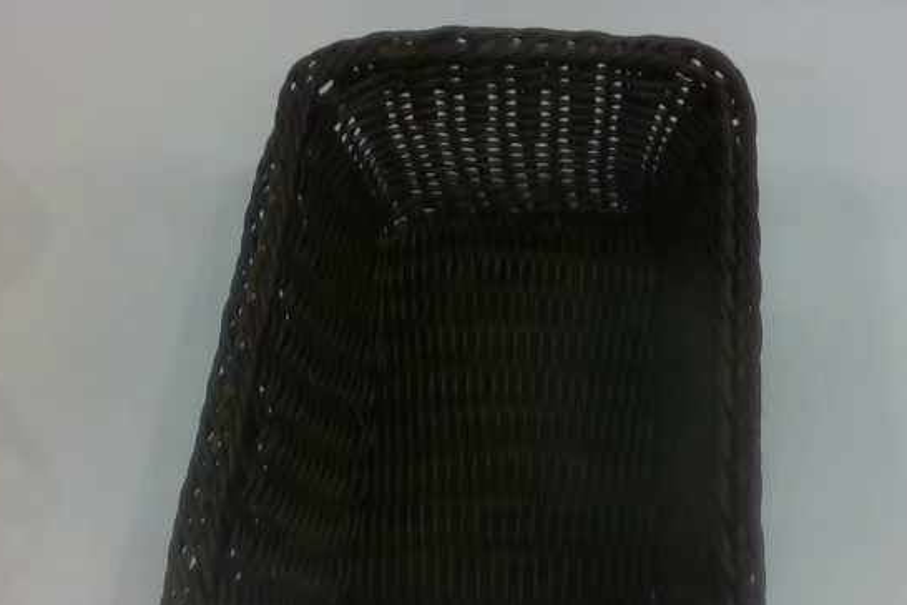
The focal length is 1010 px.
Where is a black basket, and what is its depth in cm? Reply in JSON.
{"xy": [482, 449], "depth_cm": 44.2}
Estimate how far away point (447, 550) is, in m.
0.425
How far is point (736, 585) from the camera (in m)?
0.326
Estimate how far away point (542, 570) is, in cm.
41.9
